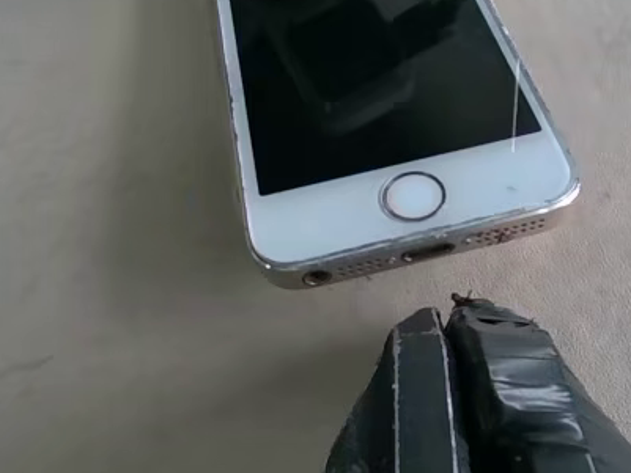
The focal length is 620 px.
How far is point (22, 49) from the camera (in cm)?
15.1
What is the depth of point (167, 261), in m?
0.122
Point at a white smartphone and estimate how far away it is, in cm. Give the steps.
Position in the image: (398, 143)
Endpoints: (229, 98), (518, 59)
Size in the image = sqrt((518 - 229)^2 + (98 - 59)^2) = 292 px
Real size: about 5.9 cm
Depth = focal length * real size / size in the image = 620 * 5.9 / 292 = 12.5 cm
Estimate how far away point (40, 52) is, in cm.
15.0
